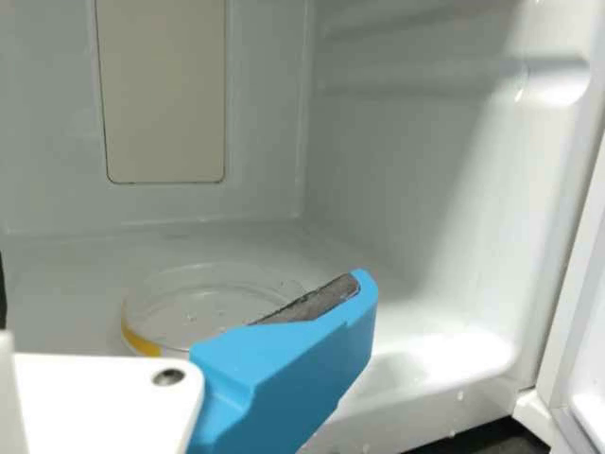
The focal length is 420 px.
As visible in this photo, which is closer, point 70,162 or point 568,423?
point 568,423

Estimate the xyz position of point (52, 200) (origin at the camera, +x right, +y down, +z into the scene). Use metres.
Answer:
(-0.195, -0.020, 0.335)

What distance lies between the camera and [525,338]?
20.2 centimetres

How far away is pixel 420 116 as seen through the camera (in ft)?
0.868

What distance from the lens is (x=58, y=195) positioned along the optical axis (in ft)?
1.101

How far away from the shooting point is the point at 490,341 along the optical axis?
21.3 centimetres

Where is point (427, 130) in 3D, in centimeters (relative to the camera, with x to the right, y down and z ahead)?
(7.6, -5.8, 25.8)

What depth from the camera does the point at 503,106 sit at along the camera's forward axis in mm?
208

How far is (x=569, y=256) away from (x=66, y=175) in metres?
0.338

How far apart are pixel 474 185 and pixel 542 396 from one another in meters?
0.107

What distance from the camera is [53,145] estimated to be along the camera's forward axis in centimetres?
32.5

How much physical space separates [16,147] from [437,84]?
0.300 meters

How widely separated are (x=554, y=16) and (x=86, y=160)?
31.8cm

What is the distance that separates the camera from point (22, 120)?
315 millimetres

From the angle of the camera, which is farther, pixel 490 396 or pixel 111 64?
pixel 111 64

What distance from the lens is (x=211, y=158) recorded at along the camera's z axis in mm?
362

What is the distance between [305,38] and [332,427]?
30.4 cm

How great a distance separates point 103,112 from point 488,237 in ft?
0.938

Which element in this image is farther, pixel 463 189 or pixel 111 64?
pixel 111 64

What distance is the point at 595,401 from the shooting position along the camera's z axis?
0.186 meters

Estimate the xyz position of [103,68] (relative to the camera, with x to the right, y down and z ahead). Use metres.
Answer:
(-0.148, -0.118, 0.320)
